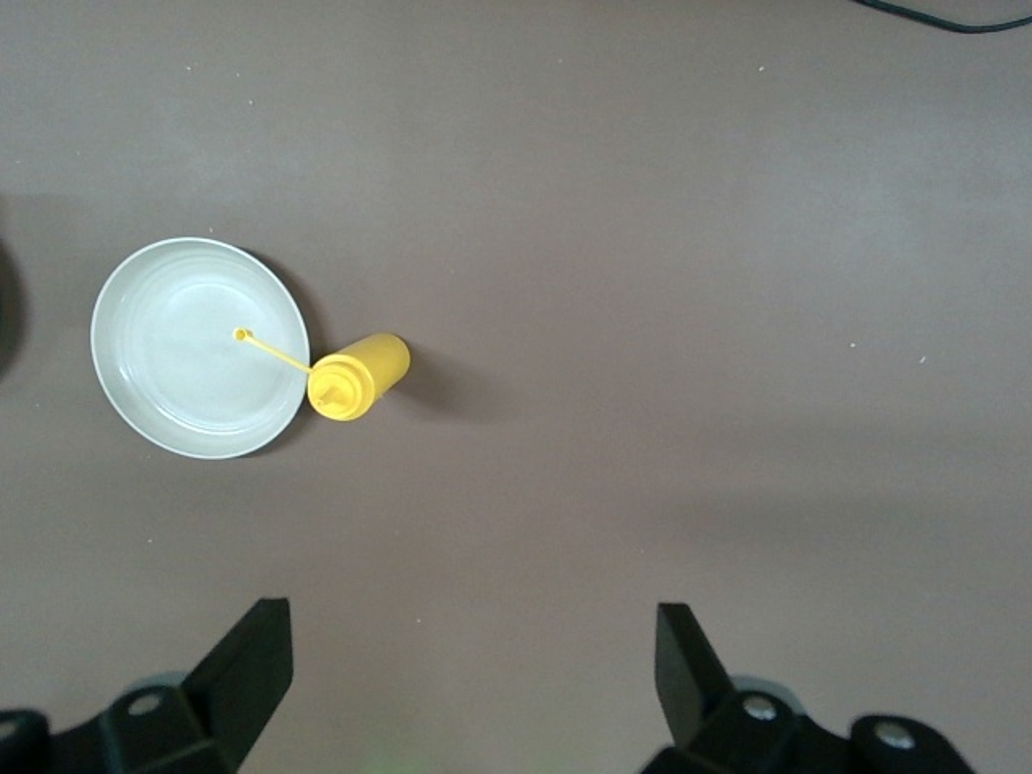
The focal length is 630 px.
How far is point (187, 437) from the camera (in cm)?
57.7
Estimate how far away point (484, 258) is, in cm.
54.7
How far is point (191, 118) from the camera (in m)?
0.53
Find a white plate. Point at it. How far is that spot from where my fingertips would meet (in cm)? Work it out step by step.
Where the fingertips would meet: pixel (478, 616), depth ≈ 16.4 cm
White plate: pixel (202, 394), depth ≈ 57.4 cm
Ahead = object depth - fingertip depth = 57.4 - 16.4 = 41.0 cm
Right of the fingertips ≈ -28.3 cm
Down from the fingertips ≈ -5.5 cm
Total distance = sqrt(ahead^2 + right^2 + down^2) = sqrt(41.0^2 + (-28.3)^2 + (-5.5)^2) = 50.1 cm
